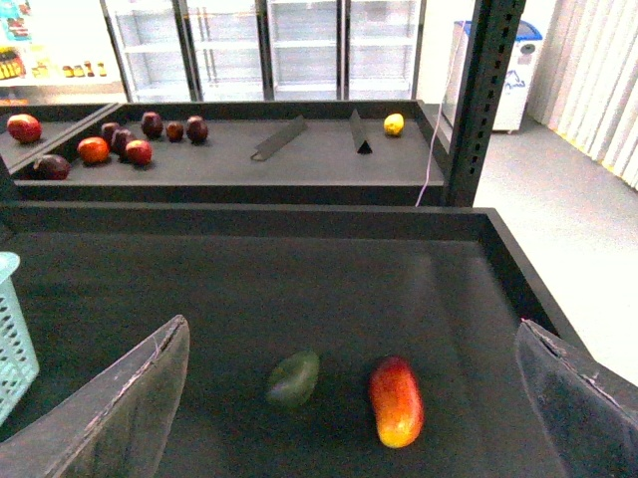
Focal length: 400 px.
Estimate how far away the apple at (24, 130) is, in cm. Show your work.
True span ≈ 10.5 cm
Edge pixels: (24, 114), (24, 143)
Span in the image = 143 − 114 = 29 px
Distance = focal length × true span ÷ span in the image = 400 × 10.5 ÷ 29 = 144.8 cm
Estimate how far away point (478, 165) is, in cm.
79.7
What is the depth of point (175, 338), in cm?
8.9
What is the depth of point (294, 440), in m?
0.486
